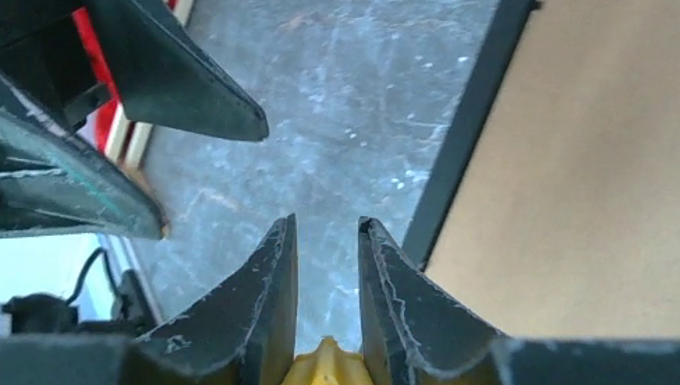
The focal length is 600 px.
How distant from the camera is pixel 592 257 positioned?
250mm

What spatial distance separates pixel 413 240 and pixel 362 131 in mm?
107

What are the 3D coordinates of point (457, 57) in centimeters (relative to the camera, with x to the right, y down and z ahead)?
(6.8, -7.8, 34.5)

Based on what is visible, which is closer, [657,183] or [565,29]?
[657,183]

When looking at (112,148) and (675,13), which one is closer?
(675,13)

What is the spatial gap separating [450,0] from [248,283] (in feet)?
0.972

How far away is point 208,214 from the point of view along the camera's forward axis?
57.4 centimetres

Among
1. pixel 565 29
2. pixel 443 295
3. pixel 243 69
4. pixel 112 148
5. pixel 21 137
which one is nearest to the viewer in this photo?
pixel 443 295

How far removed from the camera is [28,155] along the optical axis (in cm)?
18.7

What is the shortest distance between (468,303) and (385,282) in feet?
0.686

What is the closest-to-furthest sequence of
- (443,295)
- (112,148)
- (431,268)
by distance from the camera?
1. (443,295)
2. (431,268)
3. (112,148)

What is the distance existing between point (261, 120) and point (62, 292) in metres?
0.822

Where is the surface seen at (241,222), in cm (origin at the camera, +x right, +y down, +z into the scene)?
(-8.4, 2.5, 52.0)

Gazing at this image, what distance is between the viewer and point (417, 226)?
12.80 inches

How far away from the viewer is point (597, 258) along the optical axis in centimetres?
24.8

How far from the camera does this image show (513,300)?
10.94 inches

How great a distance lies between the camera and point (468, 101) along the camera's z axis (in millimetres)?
307

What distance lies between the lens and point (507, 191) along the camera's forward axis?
0.940 feet

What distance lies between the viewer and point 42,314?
564 mm

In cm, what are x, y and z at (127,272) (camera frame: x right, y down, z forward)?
(-24.4, 9.2, 69.4)

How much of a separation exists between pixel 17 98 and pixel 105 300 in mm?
634

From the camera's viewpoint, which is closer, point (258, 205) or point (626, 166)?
point (626, 166)
